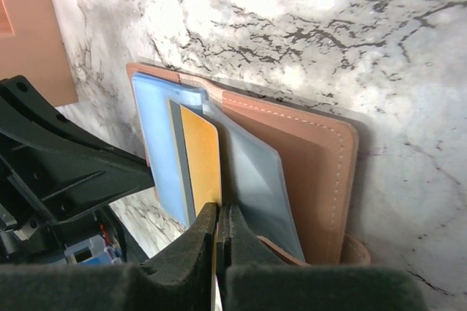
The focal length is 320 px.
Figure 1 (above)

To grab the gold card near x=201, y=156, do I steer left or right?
left

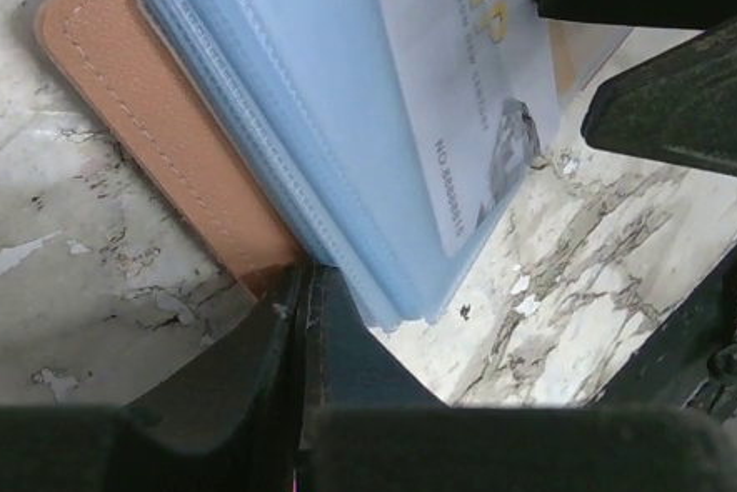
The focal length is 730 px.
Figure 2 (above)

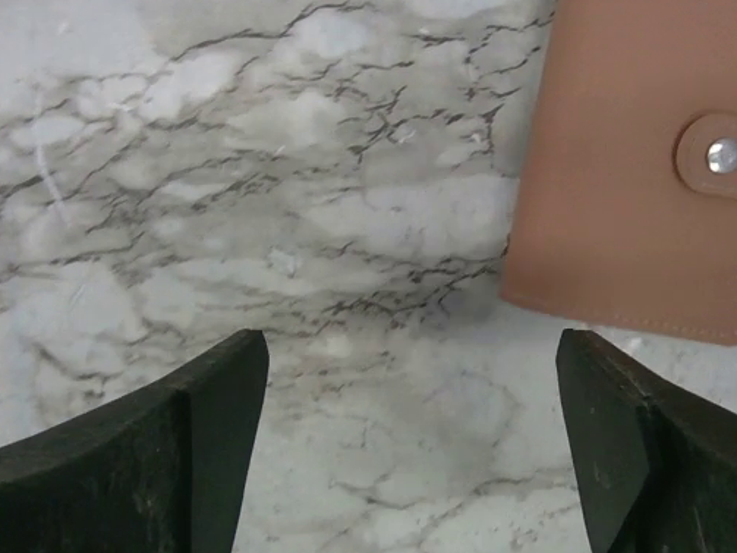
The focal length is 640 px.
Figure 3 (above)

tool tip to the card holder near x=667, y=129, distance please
approx. 8.9 centimetres

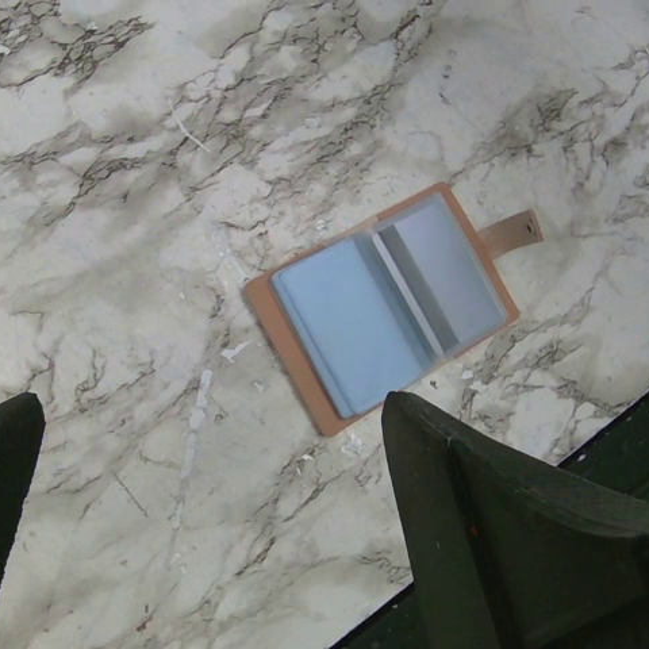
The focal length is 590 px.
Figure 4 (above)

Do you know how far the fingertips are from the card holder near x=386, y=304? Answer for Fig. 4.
approx. 23.2 centimetres

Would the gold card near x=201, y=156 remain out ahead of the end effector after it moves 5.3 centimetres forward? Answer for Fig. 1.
nope

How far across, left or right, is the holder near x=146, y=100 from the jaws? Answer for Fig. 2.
left 2.3 centimetres

